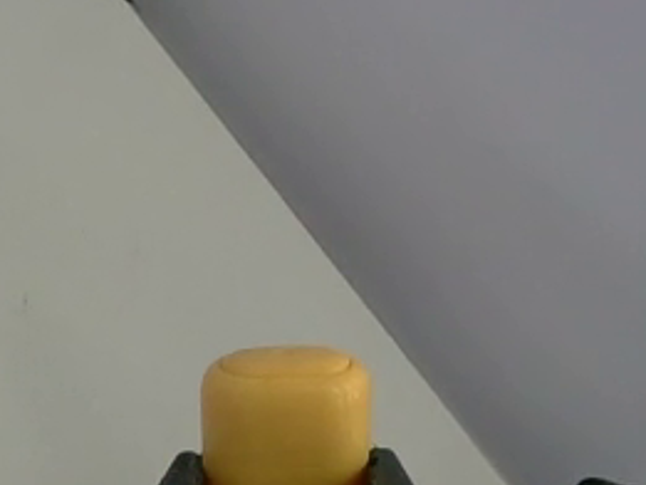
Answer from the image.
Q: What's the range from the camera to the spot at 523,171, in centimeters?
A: Roughly 77.4 cm
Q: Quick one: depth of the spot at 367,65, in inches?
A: Roughly 32.6 in
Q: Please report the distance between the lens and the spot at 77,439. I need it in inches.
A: Roughly 21.1 in
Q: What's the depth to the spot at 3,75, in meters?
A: Roughly 0.702 m
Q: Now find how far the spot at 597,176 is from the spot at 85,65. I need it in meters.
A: Roughly 0.404 m
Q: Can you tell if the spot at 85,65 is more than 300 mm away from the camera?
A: Yep
